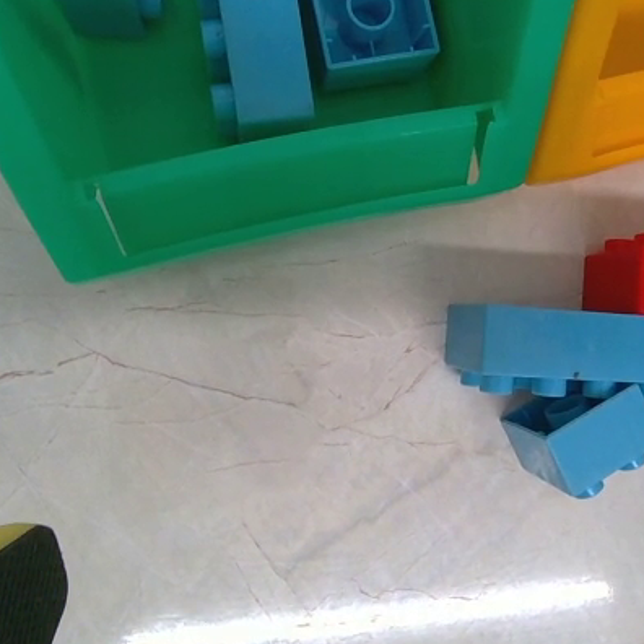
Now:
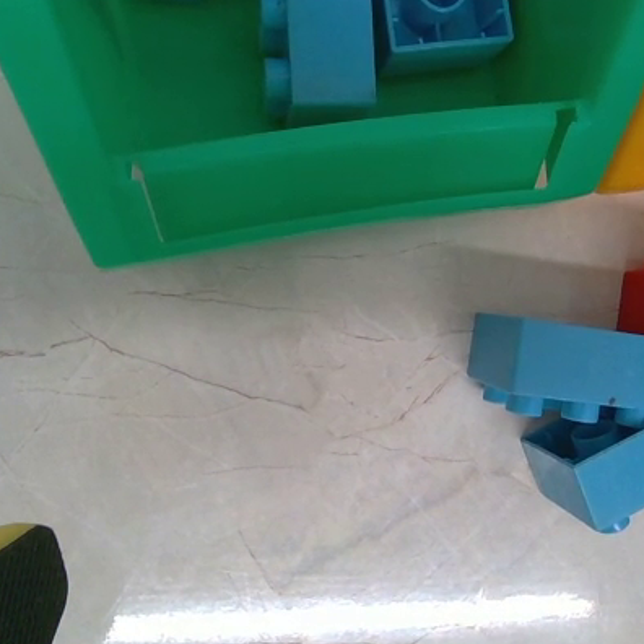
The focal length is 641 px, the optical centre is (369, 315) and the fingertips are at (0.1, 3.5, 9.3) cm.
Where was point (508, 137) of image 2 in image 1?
[440, 140]
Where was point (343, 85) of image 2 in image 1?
[283, 102]
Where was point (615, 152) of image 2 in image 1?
[535, 146]
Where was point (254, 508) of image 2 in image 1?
[255, 500]
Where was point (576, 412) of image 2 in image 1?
[545, 388]
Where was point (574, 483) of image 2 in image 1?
[548, 454]
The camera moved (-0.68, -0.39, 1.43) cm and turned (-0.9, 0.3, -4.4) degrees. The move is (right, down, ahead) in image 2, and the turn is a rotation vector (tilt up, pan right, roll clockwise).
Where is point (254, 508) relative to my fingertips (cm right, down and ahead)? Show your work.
Match in image 1: (255, 500)
Lens distortion: small
With the camera's turn undone = (255, 500) rotated by (0.9, -0.3, 4.4) degrees = (239, 480)
Parallax in y = 480 − 508 = -28 px
Pixels from centre = 480 − 315 = 165 px
Depth = (focal length × move down − pixels from centre × move ahead) ÷ parallax = (641 × (-0.39) − 165 × 1.43) ÷ (-28) = (-249.99 − 235.95) ÷ (-28) = -485.94 ÷ (-28) = 17.4 cm
Right of the camera = (x − centre x) × depth ÷ focal length = (254 − 369) × 17.4 ÷ 641 = -3.1 cm
Down from the camera = (y − centre y) × depth ÷ focal length = (508 − 315) × 17.4 ÷ 641 = 5.2 cm
From the fingertips = (right, down, depth) − fingertips = (-3.1, 5.2, 17.4) − (0.1, 3.5, 9.3) = (-3.2, 1.7, 8.1) cm
Between the fingers? no
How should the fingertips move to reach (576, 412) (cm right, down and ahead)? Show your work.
Match in image 1: (545, 388)
Lens distortion: small
With the camera's turn undone = (545, 388) rotated by (0.9, -0.3, 4.4) degrees = (535, 391)
Parallax in x = 535 − 576 = -41 px
Pixels from centre = 535 − 369 = 166 px
Depth = (focal length × move right − pixels from centre × move ahead) ÷ parallax = (641 × (-0.68) − 166 × 1.43) ÷ (-41) = (-435.88 − 237.38) ÷ (-41) = -673.26 ÷ (-41) = 16.4 cm
Right of the camera = (x − centre x) × depth ÷ focal length = (576 − 369) × 16.4 ÷ 641 = 5.3 cm
Down from the camera = (y − centre y) × depth ÷ focal length = (412 − 315) × 16.4 ÷ 641 = 2.5 cm
From the fingertips = (right, down, depth) − fingertips = (5.3, 2.5, 16.4) − (0.1, 3.5, 9.3) = (5.2, -1.0, 7.1) cm
Between the fingers? no
